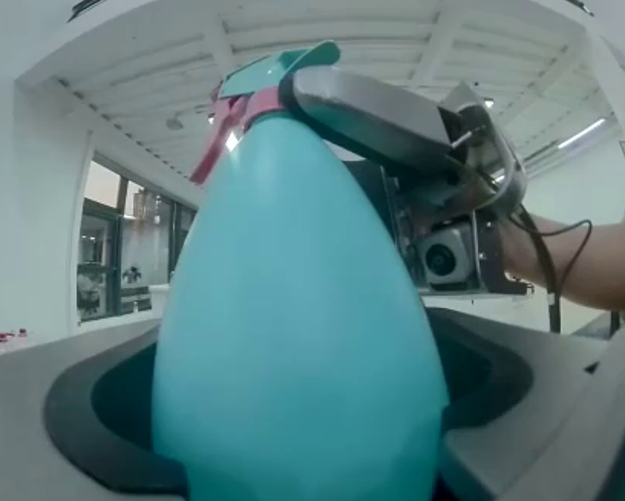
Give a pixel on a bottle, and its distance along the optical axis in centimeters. 299,320, 5.2 cm
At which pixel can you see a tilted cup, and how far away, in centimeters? not in the image
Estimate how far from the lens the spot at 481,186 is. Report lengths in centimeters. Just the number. 10.3
